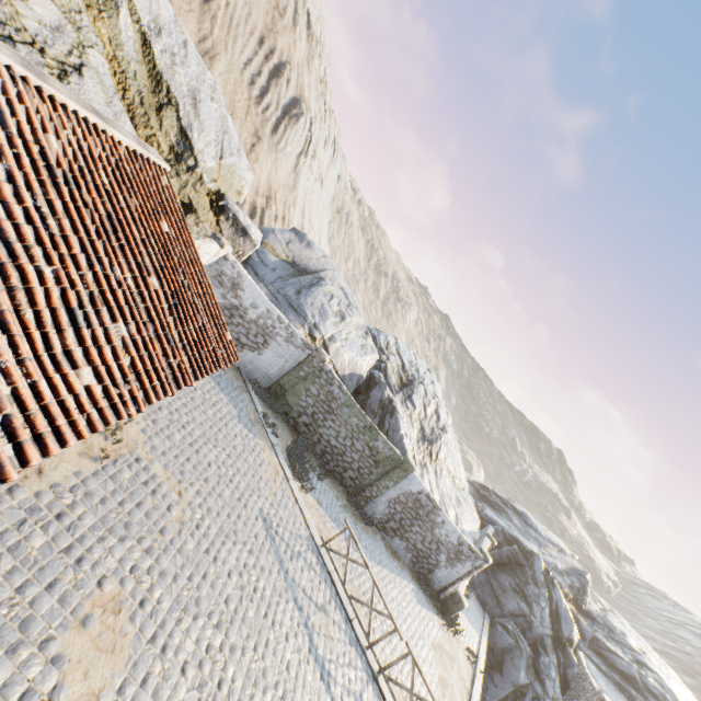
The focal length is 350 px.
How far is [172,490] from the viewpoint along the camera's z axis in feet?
26.2

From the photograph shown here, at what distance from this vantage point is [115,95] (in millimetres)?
9641

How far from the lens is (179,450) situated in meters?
8.95

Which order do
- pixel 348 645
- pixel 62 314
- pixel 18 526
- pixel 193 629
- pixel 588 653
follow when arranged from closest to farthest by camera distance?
pixel 62 314
pixel 18 526
pixel 193 629
pixel 348 645
pixel 588 653

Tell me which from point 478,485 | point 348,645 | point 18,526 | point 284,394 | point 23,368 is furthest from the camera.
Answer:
point 478,485

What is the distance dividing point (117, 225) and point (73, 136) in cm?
123

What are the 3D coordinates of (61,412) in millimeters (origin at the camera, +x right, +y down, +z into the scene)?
(-2732, 586, 3318)

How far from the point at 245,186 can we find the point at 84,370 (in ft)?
54.9

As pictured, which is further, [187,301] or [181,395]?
[181,395]

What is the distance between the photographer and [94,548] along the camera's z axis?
19.2 ft

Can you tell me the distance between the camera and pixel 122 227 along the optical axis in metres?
5.12

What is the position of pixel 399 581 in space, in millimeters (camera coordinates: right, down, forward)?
(2040, 9651, 14672)

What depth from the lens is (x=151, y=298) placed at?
5.27 metres

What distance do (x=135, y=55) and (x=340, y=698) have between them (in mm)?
18417

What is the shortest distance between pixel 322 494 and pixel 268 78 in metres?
38.9

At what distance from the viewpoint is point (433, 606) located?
15.9m

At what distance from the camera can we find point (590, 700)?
60.8 feet

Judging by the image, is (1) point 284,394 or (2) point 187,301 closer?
(2) point 187,301

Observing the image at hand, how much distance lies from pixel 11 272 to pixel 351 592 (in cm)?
1206

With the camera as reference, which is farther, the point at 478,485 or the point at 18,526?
the point at 478,485

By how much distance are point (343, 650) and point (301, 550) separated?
2.62 metres

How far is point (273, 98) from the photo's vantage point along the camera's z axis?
113ft

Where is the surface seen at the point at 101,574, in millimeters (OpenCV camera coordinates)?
(-4046, 3637, 5691)
